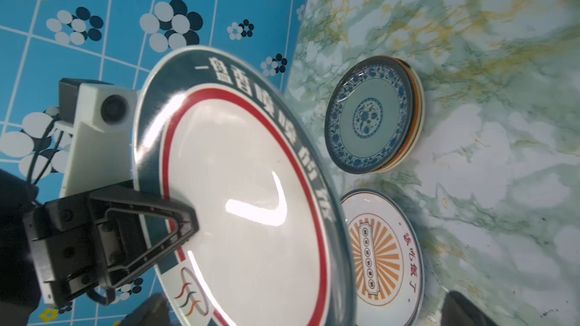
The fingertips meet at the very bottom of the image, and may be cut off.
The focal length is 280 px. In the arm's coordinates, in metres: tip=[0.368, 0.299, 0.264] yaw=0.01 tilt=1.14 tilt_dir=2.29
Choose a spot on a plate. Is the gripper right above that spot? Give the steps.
Plate: at (386, 249)
Spot straight below the gripper: (544, 271)
Offset right in the picture ≈ -0.155 m
Offset up in the picture ≈ 0.014 m
Picture right, in the arm's axes = (cos(yaw), sin(yaw)) = (cos(0.01), sin(0.01)) = (1.000, 0.010)
Picture up, in the arm's axes = (-sin(yaw), cos(yaw)) = (-0.010, 1.000)
Move = offset right × picture right + offset up × picture up = -0.155 × (1.000, 0.010) + 0.014 × (-0.010, 1.000) = (-0.155, 0.012) m
New position = tip + move = (0.368, 0.299) + (-0.155, 0.012) = (0.213, 0.311) m
Distance to move = √((-0.155)² + 0.012²) = 0.155 m
Lined up (within 0.02 m)? 0.155 ≥ 0.02, so no
